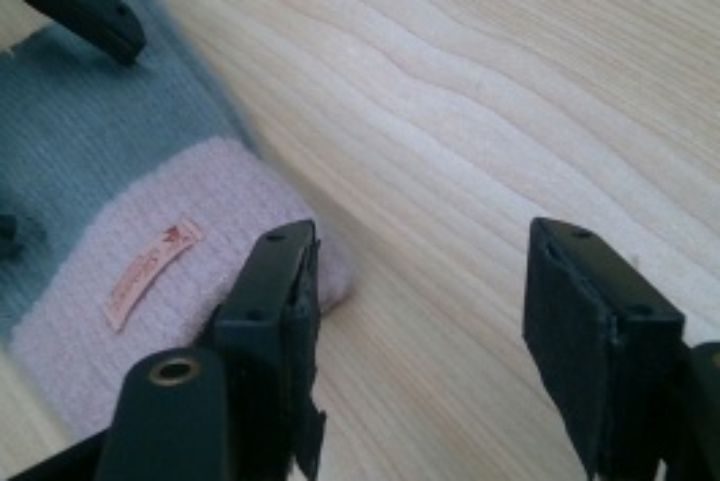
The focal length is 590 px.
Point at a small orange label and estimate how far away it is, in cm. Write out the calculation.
Location: (180, 235)
Opposite edges: (108, 316), (191, 222)
Size in the image = sqrt((191 - 108)^2 + (316 - 222)^2) = 125 px
Actual size: about 3.3 cm
Distance from the camera = focal length * actual size / size in the image = 590 * 3.3 / 125 = 15.6 cm
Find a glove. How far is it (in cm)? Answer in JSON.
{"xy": [85, 145], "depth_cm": 20.2}
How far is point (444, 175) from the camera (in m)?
0.19
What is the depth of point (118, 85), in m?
0.21
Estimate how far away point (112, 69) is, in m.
0.21
